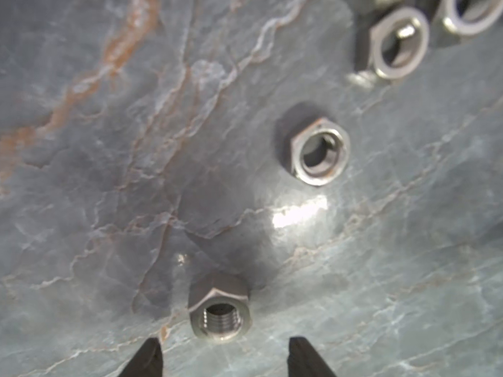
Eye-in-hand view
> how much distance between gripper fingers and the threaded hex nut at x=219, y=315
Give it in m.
0.014 metres
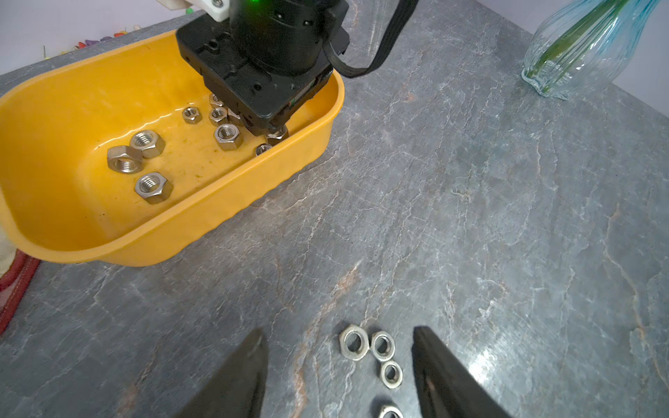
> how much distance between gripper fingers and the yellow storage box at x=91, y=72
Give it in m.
0.278 metres
